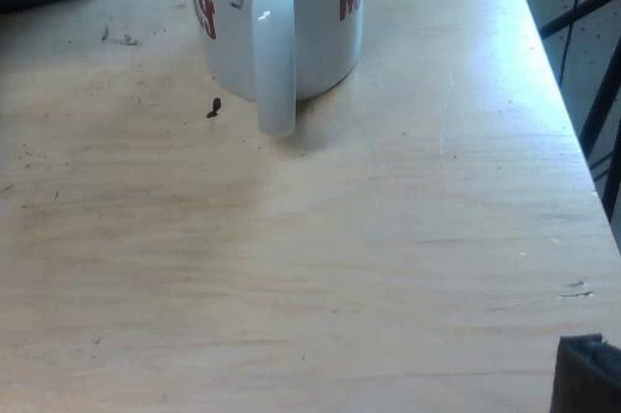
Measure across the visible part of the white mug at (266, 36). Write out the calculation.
Real span ~ 7.7 cm
Endpoints: (201, 36), (360, 36)
Apparent span = 360 - 201 = 159 px
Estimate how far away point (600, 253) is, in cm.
31.1
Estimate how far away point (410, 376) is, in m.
0.290
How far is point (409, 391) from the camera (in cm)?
28.7
